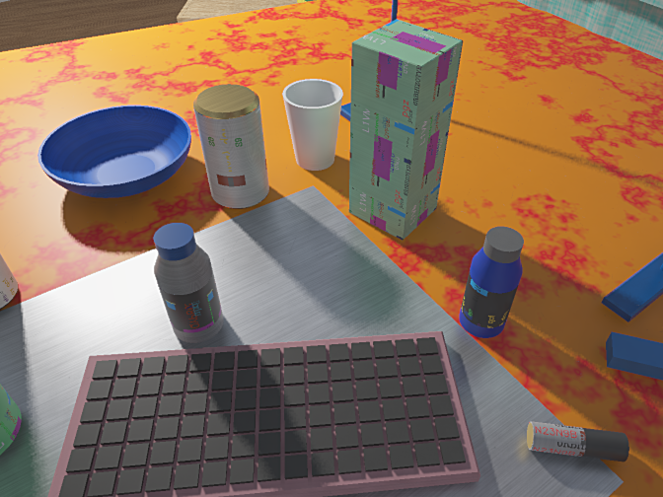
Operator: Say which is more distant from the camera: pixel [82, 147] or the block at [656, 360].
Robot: pixel [82, 147]
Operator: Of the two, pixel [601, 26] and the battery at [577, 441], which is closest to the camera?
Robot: battery at [577, 441]
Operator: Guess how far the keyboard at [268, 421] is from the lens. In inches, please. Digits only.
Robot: 16.5
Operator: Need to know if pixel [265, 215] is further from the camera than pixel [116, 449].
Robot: yes
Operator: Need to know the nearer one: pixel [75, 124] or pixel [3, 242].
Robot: pixel [3, 242]
